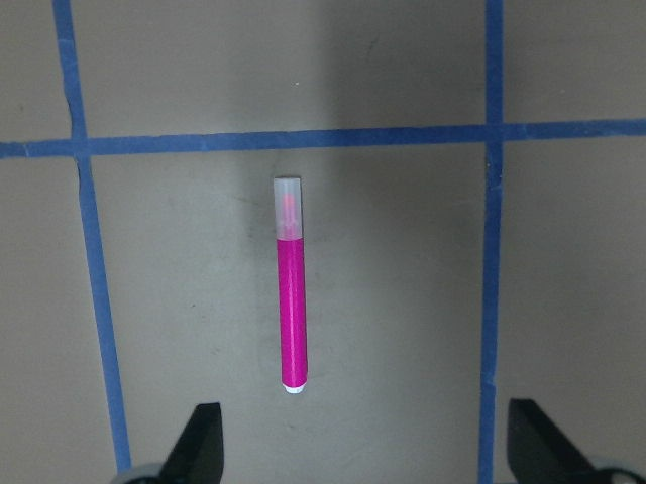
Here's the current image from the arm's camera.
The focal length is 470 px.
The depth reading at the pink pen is 11 inches.
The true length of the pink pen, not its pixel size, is 5 inches.
